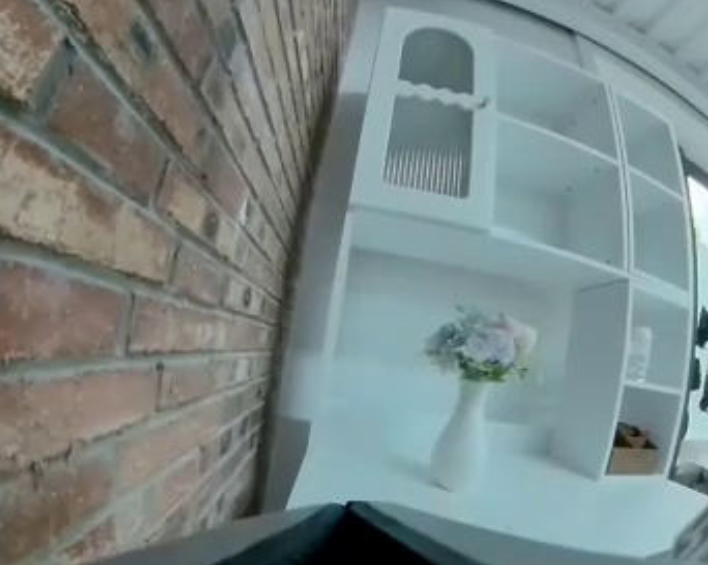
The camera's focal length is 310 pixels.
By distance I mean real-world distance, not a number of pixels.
| d(the spot at column 311, row 404, the spot at column 421, row 67) | 94 centimeters. |
| d(the spot at column 355, row 466, the spot at column 576, row 145) | 93 centimeters. |
| d(the spot at column 357, row 121, the spot at column 578, row 491) | 120 centimeters. |
| the spot at column 311, row 404 camera depth | 84 centimeters. |
| nearest to cam (the spot at column 421, row 67|the spot at column 357, row 121) | The spot at column 421, row 67. |
| the spot at column 576, row 145/the spot at column 578, row 491 closer to camera | The spot at column 578, row 491. |
